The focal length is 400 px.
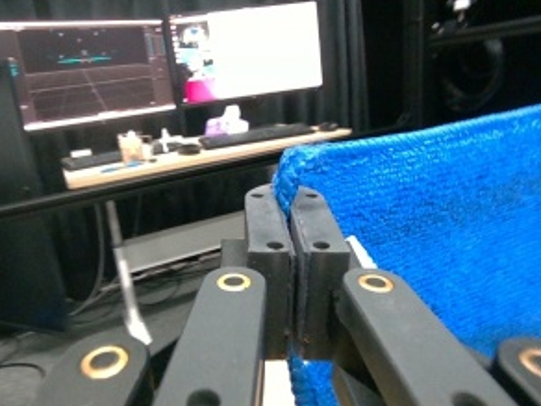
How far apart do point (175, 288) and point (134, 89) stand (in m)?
0.986

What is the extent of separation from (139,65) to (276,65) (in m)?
0.563

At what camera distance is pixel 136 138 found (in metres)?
1.237

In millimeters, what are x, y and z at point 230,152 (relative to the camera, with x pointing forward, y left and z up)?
(1297, 131, 162)

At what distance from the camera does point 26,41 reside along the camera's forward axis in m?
1.257

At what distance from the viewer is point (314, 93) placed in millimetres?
2312

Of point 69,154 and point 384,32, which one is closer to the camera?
point 384,32

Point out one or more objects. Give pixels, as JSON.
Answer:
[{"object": "cloth", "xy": [497, 234]}]

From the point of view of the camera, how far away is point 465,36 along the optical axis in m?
1.268

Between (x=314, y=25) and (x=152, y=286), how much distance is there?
1.442 m

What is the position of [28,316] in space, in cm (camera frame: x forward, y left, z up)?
(149.1, 93.7, -43.9)

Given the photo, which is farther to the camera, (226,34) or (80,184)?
(226,34)

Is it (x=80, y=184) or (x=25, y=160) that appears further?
(x=25, y=160)

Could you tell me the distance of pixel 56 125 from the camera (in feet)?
4.430

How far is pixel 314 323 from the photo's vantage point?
84mm

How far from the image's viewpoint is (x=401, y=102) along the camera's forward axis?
4.786ft

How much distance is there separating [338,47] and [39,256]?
1919 millimetres

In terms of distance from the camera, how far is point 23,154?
1265mm
